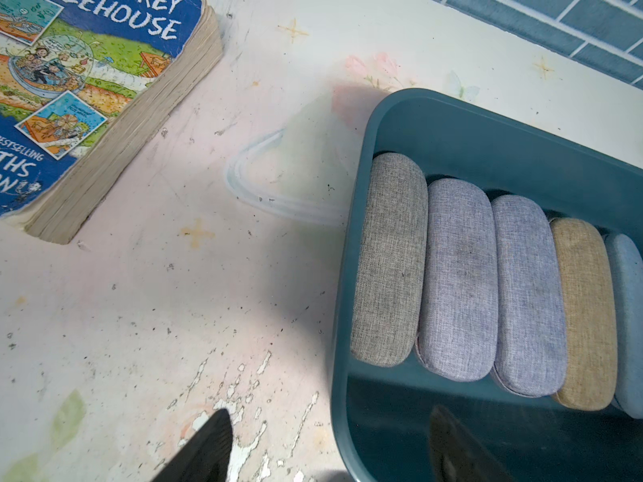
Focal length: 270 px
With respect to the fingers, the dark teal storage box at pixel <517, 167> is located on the right.
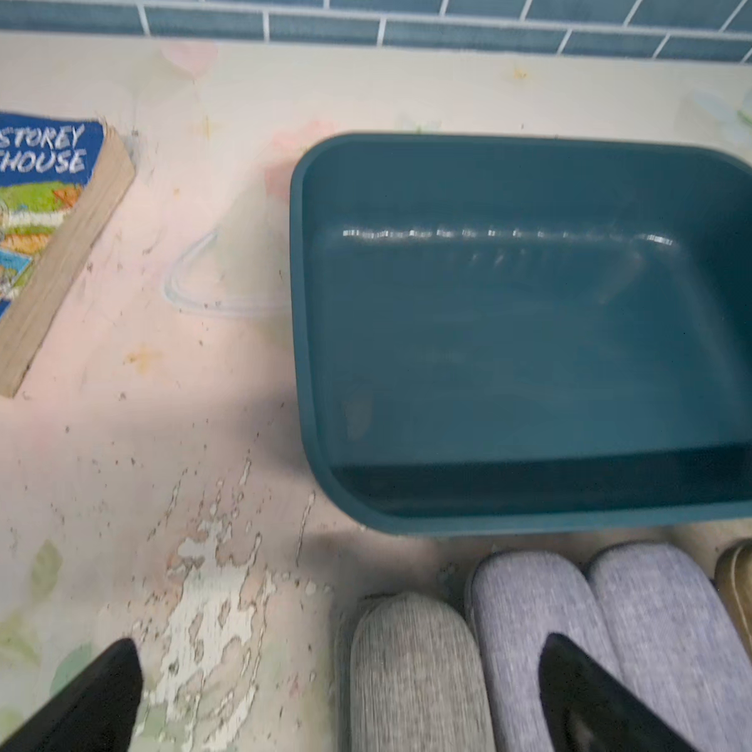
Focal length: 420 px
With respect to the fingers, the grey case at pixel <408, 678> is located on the right.
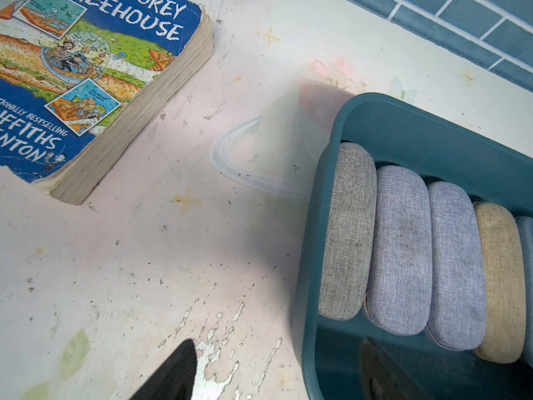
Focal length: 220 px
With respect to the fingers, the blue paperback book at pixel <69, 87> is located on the left.
